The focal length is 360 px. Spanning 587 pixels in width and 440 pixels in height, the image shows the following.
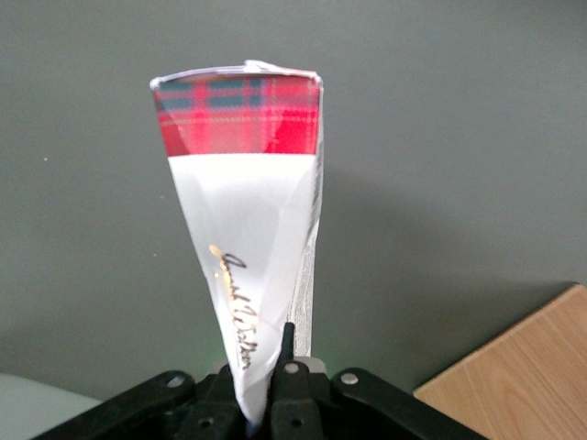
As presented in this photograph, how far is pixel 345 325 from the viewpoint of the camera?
2.162 ft

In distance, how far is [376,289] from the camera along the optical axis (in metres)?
0.623

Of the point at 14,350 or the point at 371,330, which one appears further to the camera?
the point at 14,350

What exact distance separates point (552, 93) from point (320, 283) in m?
0.442

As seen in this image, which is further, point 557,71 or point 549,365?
point 549,365

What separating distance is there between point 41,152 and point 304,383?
0.659 metres

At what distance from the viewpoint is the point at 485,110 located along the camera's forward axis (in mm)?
497

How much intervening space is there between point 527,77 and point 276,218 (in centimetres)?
54.4

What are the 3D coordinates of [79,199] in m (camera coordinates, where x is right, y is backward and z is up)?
(-0.374, -0.610, 0.044)

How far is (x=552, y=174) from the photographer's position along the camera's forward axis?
0.521 metres

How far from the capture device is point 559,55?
1.523 feet

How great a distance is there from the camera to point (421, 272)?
23.73 inches

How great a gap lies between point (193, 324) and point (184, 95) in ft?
2.227

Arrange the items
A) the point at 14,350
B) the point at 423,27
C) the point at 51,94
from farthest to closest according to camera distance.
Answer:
1. the point at 14,350
2. the point at 51,94
3. the point at 423,27

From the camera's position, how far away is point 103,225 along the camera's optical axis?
24.65 inches

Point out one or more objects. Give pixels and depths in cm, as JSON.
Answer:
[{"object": "box", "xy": [249, 247], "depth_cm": 8.3}]

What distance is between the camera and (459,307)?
2.040 ft

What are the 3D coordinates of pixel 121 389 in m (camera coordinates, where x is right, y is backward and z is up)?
(-0.383, -0.775, -0.361)
